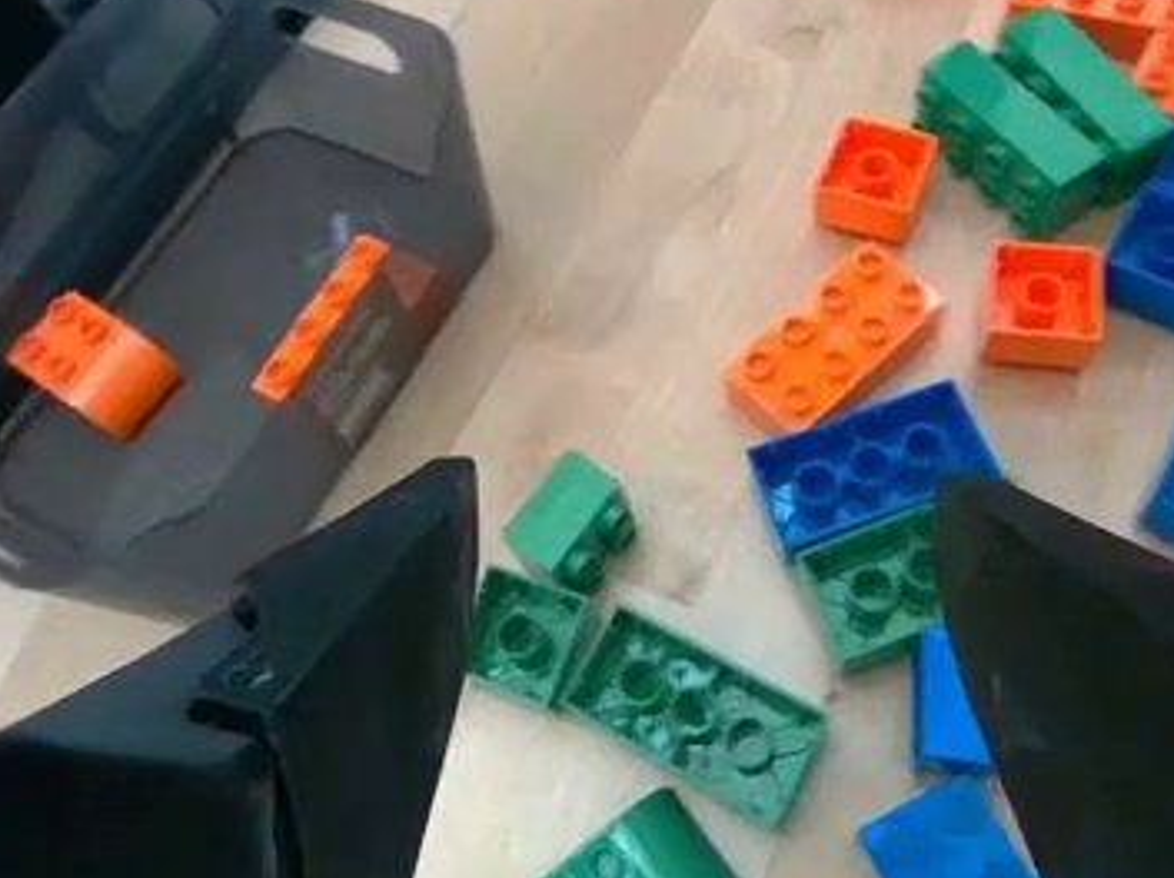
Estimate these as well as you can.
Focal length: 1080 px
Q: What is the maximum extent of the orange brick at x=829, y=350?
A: At its longest, the orange brick at x=829, y=350 measures roughly 6.7 cm.
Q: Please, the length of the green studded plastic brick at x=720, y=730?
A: At full length, the green studded plastic brick at x=720, y=730 measures close to 6.7 cm.
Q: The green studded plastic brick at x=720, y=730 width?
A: The real-world width of the green studded plastic brick at x=720, y=730 is close to 3.3 cm.
